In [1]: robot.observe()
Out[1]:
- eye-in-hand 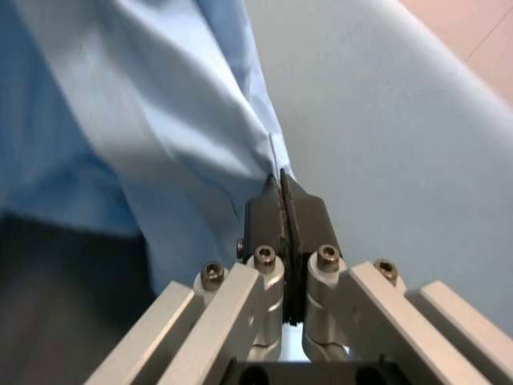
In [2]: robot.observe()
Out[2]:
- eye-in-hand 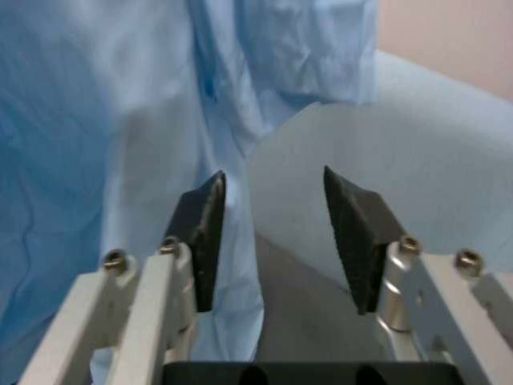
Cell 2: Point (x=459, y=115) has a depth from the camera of 16 in.
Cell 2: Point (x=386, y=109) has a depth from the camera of 18 in.
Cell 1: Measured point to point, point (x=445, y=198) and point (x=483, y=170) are 2 in apart.
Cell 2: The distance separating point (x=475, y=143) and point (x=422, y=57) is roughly 7 in.
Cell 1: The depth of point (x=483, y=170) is 15 in.
